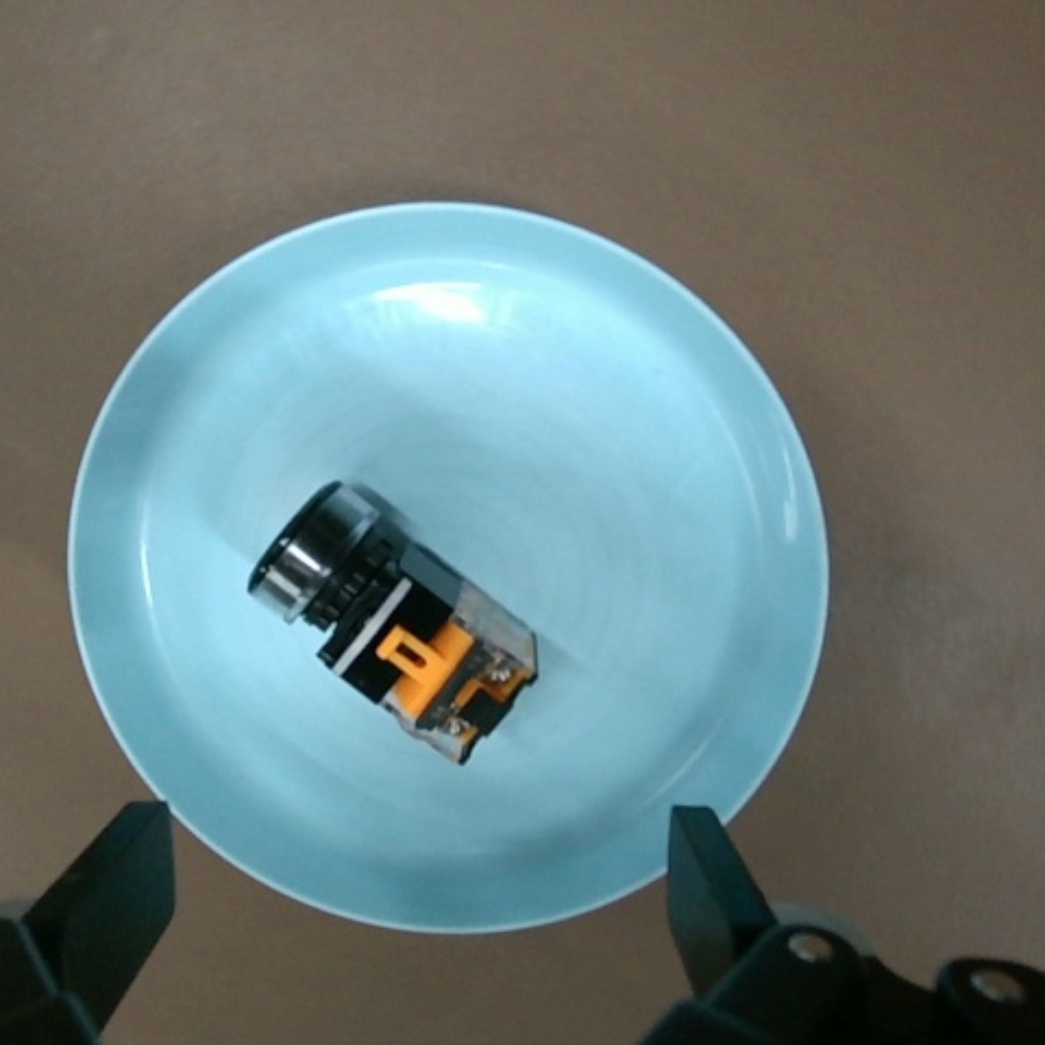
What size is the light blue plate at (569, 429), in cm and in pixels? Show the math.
Real span ~ 18.5 cm
Opposite edges: (70, 567), (826, 567)
Span in the image = 826 - 70 = 756 px
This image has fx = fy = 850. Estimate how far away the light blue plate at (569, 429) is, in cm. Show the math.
Distance = focal length * real span / span in the image = 850 * 18.5 / 756 = 20.8 cm
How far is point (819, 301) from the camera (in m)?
0.204
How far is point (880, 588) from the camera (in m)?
0.219
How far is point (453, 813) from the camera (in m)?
0.237
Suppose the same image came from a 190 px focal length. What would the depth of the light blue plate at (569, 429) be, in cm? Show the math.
Distance = focal length * real span / span in the image = 190 * 18.5 / 756 = 4.6 cm
